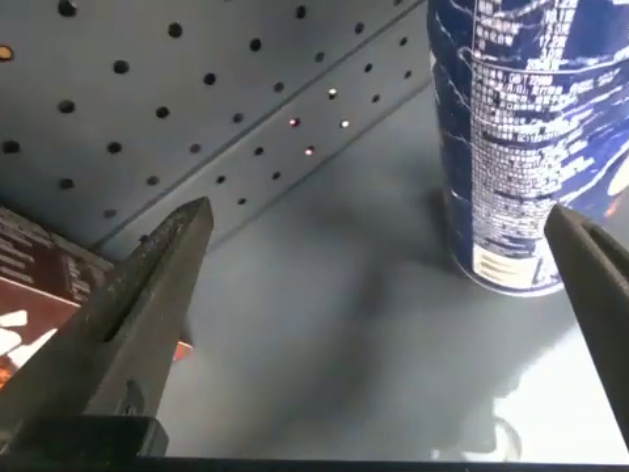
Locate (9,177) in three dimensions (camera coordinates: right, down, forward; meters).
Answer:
(-0.115, -0.022, 0.170)

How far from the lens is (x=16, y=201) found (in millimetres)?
178

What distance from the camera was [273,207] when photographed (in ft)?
0.857

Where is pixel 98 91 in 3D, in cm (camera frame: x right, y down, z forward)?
(-8.0, -5.4, 16.6)

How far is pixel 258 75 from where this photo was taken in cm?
19.7

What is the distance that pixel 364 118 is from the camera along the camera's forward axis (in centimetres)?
25.5

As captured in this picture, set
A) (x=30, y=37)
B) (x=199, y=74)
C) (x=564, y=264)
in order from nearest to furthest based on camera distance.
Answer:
1. (x=564, y=264)
2. (x=30, y=37)
3. (x=199, y=74)

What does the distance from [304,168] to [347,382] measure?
0.404 ft

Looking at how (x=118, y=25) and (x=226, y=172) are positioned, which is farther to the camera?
(x=226, y=172)

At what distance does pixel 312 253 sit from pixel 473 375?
0.104 m

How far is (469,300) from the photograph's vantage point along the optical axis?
8.13 inches

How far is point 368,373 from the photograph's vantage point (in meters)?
0.205

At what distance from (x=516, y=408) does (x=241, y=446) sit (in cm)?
12.9

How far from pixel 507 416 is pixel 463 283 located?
6.3 cm

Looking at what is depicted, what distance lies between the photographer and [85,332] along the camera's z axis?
8.2cm

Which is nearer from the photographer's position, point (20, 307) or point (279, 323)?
point (20, 307)

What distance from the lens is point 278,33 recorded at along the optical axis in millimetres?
188

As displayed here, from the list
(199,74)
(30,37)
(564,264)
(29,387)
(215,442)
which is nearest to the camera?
(29,387)

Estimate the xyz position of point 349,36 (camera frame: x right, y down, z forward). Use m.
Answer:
(0.017, -0.097, 0.208)

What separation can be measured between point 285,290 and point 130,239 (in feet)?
0.270

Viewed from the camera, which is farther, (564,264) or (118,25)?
(118,25)

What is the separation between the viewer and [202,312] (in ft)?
0.803
